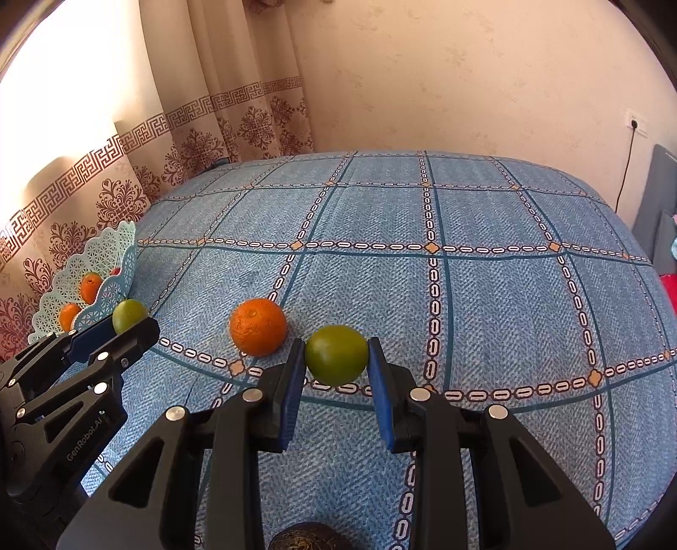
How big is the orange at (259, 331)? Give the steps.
Real size ≈ 3.8 cm
Endpoints: (251, 299), (265, 355)
Apparent size = √((265 - 251)² + (355 - 299)²) = 58 px
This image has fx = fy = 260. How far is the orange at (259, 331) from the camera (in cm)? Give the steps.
Depth = focal length × real size / apparent size = 260 × 3.8 / 58 = 17.0 cm
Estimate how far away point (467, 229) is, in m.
0.23
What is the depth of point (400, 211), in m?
0.26
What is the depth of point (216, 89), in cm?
50.4
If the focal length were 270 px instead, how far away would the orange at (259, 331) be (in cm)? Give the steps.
Depth = focal length × real size / apparent size = 270 × 3.8 / 58 = 17.7 cm
